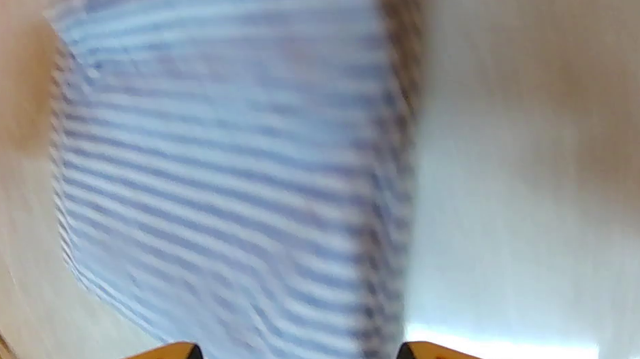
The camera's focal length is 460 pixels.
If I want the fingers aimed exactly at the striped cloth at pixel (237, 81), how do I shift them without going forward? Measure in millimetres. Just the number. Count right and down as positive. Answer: -22, -13
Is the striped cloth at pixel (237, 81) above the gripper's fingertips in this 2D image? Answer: yes
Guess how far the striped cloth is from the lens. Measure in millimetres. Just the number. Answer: 187
